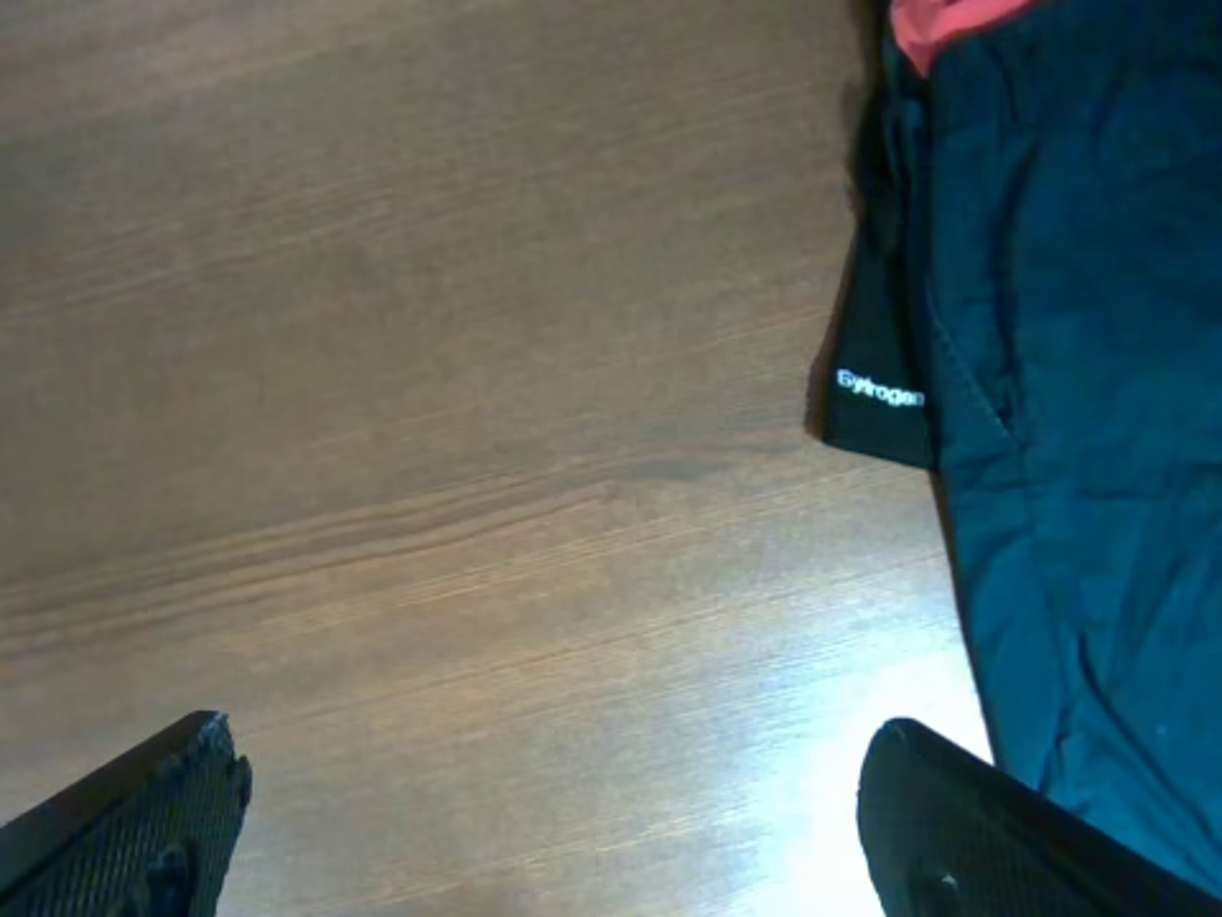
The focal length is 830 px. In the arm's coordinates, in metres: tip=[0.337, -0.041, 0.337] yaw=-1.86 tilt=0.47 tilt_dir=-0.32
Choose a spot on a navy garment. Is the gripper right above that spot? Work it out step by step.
Navy garment: pixel (1146, 253)
Going straight down, the gripper lands at: (537, 551)
Error right in the image ~ 0.293 m
Error up in the image ~ 0.150 m
Image right, in the arm's axes = (cos(yaw), sin(yaw)) = (cos(-1.86), sin(-1.86)) = (-0.285, -0.958)
Image up, in the arm's axes = (-sin(yaw), cos(yaw)) = (0.958, -0.285)
Move = error right * image right + error up * image up = 0.293 * (-0.285, -0.958) + 0.150 * (0.958, -0.285) = (0.060, -0.323) m
New position = tip + move = (0.337, -0.041) + (0.060, -0.323) = (0.397, -0.364) m
Distance to move = sqrt(0.060**2 + (-0.323)**2) = 0.329 m
Lined up (within 0.02 m)? 0.329 >= 0.02, so no
